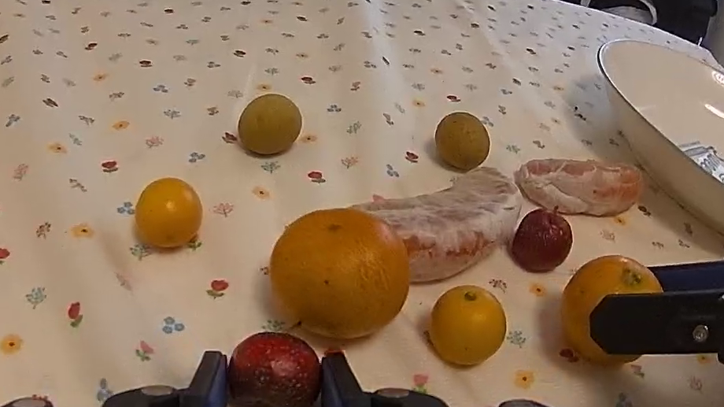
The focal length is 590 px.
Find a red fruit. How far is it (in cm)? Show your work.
Pixel: (272, 371)
Opposite edges: (266, 406), (286, 333)
Apparent size = sqrt((286 - 266)**2 + (406 - 333)**2) = 76 px
Real size ~ 1.9 cm
Depth = focal length * real size / apparent size = 590 * 1.9 / 76 = 14.8 cm
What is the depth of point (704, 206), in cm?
24.0
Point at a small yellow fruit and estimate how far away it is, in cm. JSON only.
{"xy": [469, 321], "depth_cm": 17.3}
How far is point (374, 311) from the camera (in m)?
0.170
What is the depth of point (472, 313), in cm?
17.4
